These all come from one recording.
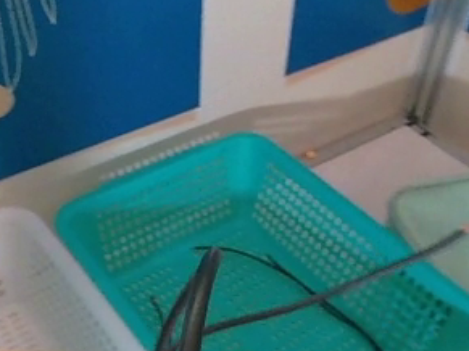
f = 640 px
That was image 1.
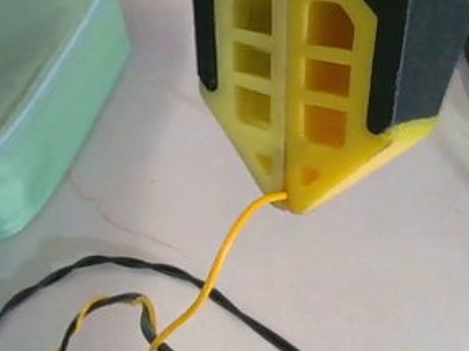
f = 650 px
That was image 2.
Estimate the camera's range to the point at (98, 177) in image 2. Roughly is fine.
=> About 18 inches
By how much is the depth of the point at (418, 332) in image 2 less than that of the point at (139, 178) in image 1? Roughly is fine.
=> 11 inches
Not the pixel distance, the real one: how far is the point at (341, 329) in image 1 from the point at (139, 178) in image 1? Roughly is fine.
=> About 10 inches
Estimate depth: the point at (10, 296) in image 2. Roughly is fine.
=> About 16 inches
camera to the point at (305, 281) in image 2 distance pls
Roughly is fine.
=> About 16 inches
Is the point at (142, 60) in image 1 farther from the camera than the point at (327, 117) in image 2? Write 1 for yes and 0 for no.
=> 1
